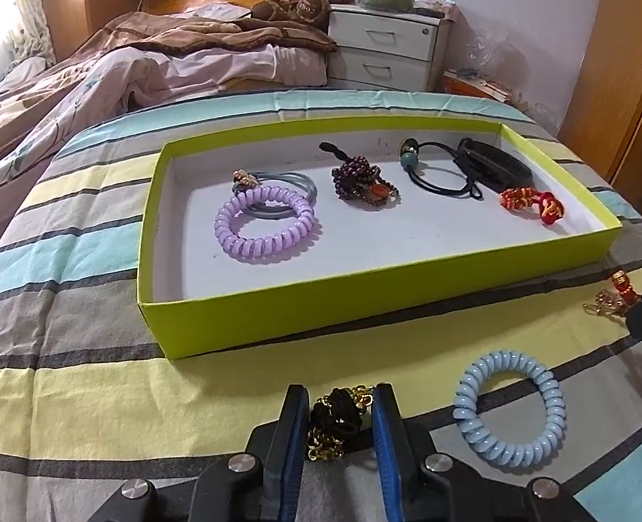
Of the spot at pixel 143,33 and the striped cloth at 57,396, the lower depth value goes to the striped cloth at 57,396.
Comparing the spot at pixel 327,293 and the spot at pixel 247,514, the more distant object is the spot at pixel 327,293.
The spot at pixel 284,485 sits 0.067 meters from the camera.
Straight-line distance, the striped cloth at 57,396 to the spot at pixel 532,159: 0.353 meters.
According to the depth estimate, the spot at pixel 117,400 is 0.121 meters from the camera.
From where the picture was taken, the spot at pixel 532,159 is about 0.250 meters away.
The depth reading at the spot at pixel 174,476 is 0.103 meters.
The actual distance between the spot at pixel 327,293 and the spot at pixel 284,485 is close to 0.076 meters.
